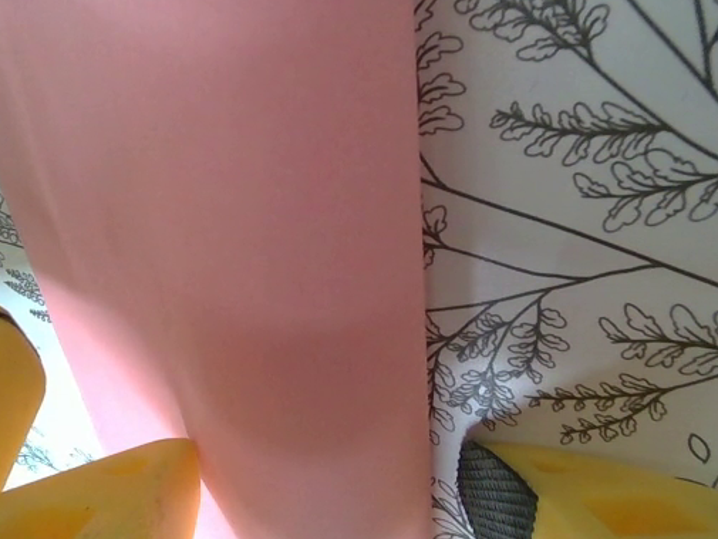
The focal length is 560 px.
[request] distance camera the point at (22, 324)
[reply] I'd say 4.8in.
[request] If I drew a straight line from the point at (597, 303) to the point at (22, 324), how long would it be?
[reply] It's about 4.6in.
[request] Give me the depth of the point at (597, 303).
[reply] It's roughly 2.8in from the lens.
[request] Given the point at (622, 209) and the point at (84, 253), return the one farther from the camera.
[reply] The point at (84, 253) is the more distant one.
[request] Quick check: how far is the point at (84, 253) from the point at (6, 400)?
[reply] roughly 1.1in
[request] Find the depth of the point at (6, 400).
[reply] Roughly 3.2in from the viewpoint.
